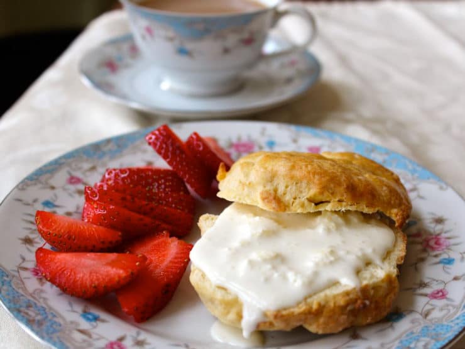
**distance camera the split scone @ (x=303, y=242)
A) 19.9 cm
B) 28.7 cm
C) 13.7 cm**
B) 28.7 cm

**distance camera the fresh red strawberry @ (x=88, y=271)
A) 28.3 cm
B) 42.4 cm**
A) 28.3 cm

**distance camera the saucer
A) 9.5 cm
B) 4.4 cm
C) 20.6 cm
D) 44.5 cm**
D) 44.5 cm

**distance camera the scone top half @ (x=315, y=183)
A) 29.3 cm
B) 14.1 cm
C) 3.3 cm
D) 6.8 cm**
A) 29.3 cm

